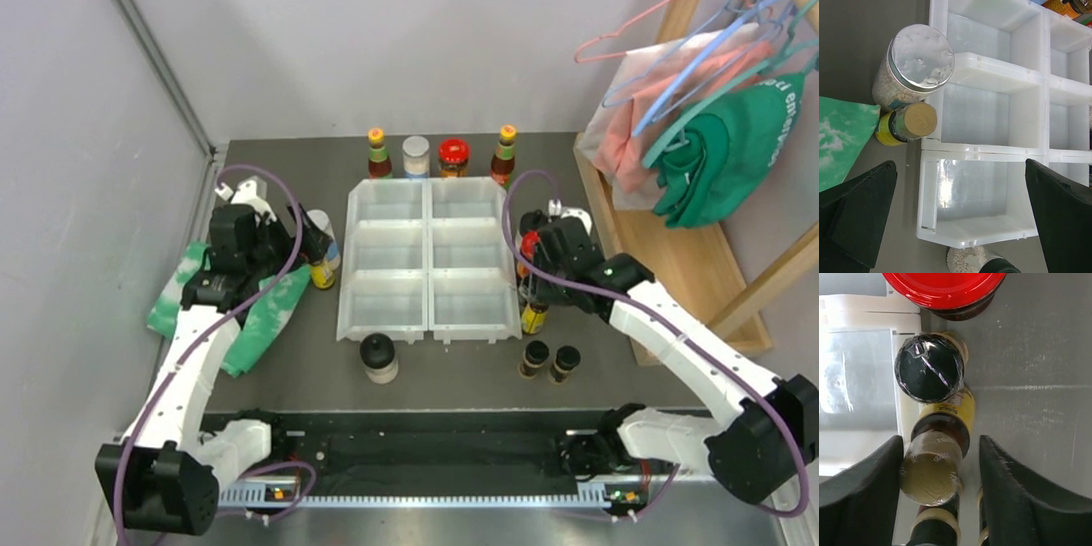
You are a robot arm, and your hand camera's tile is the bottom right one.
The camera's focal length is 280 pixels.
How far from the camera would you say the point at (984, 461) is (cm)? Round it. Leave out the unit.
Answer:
13
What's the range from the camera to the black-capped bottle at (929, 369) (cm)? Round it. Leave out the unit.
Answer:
16
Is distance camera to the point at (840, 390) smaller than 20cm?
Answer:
nope
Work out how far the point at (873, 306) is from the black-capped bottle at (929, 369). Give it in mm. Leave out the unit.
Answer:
76
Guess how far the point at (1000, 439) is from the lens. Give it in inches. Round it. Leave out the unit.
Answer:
11
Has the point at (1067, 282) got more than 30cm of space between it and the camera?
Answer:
nope
